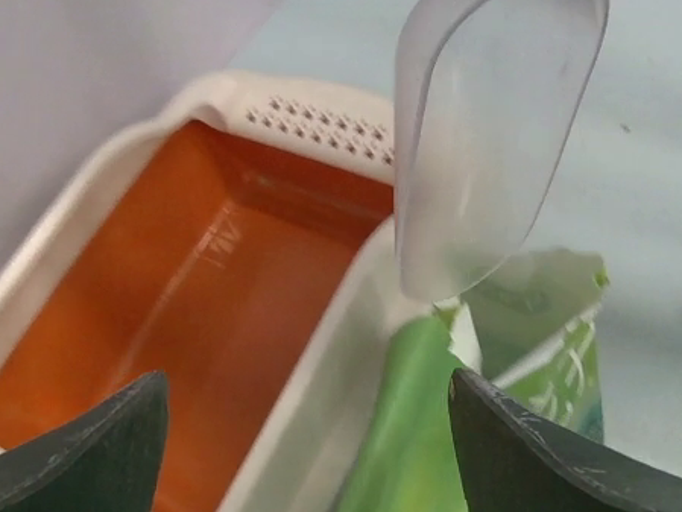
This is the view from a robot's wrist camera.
What's the depth of the translucent scoop at (500, 117) in this frame? -> 7.3 in
What's the depth to the litter box at (205, 301)? -> 21.5 in
what is the distance from camera to the spot at (143, 76) minus the distance to the spot at (634, 493) -> 20.5 in
distance from camera to the spot at (123, 271)? -> 20.0 in
Find the distance between the spot at (295, 401) and the camera. -> 12.7 in
The spot at (646, 38) closer than 17 in to the lens? -> no
Depth reading at the spot at (606, 73)? -> 23.3 in
